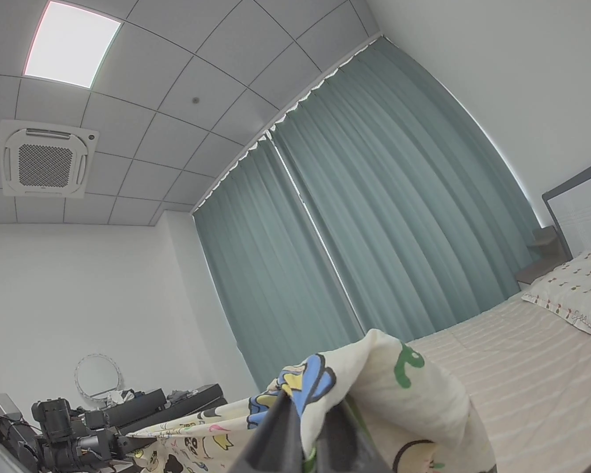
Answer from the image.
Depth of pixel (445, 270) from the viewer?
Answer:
Approx. 1.52 metres
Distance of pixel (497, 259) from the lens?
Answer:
Approx. 1.31 metres
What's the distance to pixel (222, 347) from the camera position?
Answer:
Approx. 2.54 metres
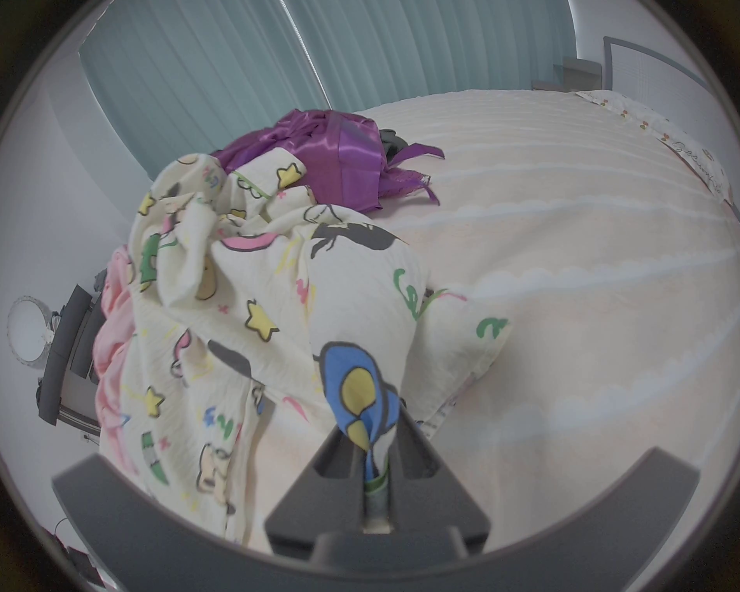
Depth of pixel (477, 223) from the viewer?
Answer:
Approx. 0.14 metres
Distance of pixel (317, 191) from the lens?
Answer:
Approx. 0.15 metres
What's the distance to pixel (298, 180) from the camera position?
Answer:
Approx. 0.14 metres
